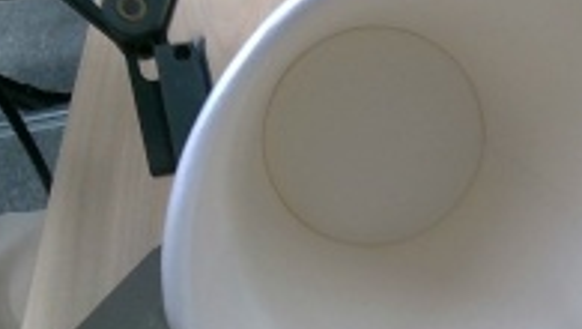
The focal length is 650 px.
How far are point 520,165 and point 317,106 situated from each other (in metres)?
0.043

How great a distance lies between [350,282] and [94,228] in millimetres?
149

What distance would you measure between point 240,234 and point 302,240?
0.136 feet

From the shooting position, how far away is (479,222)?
4.99 inches

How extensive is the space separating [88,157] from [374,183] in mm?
170

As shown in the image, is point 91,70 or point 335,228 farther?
point 91,70

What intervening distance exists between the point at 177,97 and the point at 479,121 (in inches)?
2.27

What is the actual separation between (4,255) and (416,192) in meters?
0.224

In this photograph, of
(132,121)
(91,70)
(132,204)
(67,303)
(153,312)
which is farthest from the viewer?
(91,70)

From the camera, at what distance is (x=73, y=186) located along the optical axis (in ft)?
0.875

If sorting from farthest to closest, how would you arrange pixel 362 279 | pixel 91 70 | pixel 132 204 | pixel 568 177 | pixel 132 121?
1. pixel 91 70
2. pixel 132 121
3. pixel 132 204
4. pixel 362 279
5. pixel 568 177

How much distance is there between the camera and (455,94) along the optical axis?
125 millimetres

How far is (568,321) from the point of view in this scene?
9.0 cm

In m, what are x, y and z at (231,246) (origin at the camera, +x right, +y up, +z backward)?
(-0.008, -0.011, -0.091)

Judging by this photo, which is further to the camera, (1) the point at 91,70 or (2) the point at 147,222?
(1) the point at 91,70

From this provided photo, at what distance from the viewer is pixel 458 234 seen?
131 millimetres

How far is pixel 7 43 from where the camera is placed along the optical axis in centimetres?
165.8

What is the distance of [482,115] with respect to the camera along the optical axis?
125 mm

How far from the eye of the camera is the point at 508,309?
0.100m

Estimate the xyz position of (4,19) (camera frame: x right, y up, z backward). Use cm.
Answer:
(-68.0, 34.4, -174.0)

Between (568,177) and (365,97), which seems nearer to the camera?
(568,177)

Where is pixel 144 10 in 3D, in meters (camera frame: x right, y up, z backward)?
(-0.025, 0.027, -0.125)

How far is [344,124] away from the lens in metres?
0.135
